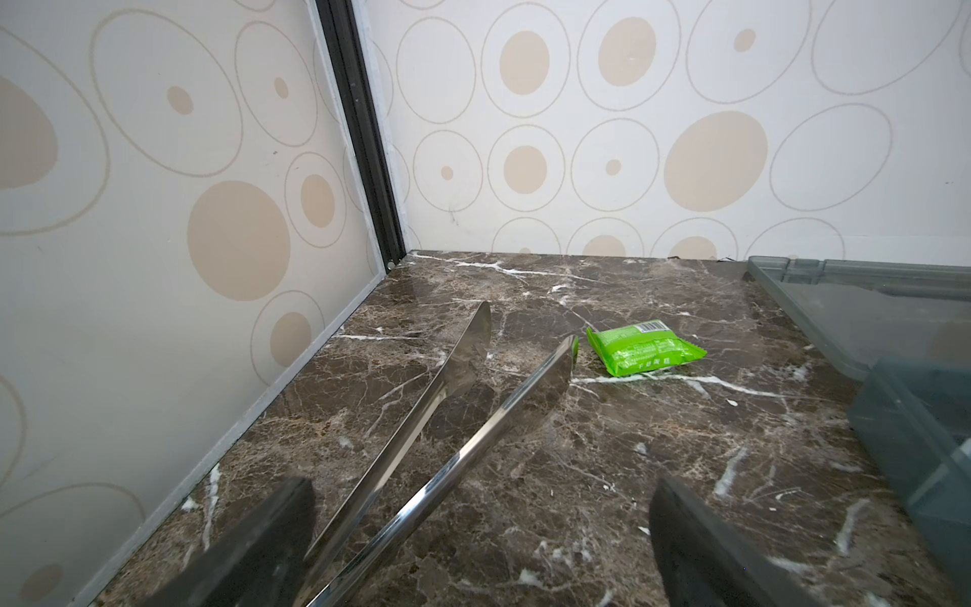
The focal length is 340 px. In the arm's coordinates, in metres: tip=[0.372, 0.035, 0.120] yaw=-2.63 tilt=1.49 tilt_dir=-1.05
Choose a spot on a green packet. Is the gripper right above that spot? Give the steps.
Green packet: at (644, 349)
Spot straight below the gripper: below the picture
Gap right in the picture ≈ 0.126 m
Gap up in the picture ≈ 0.162 m
Picture right, in the arm's axes = (cos(yaw), sin(yaw)) = (cos(-2.63), sin(-2.63)) = (-0.872, -0.490)
Picture up, in the arm's axes = (-sin(yaw), cos(yaw)) = (0.490, -0.872)
Move = gap right × picture right + gap up × picture up = 0.126 × (-0.872, -0.490) + 0.162 × (0.490, -0.872) = (-0.030, -0.203) m
Target = tip + move = (0.372, 0.035) + (-0.030, -0.203) = (0.342, -0.168) m
Length of the move = √((-0.030)² + (-0.203)²) = 0.205 m
Lined up (within 0.02 m)? 0.205 ≥ 0.02, so no
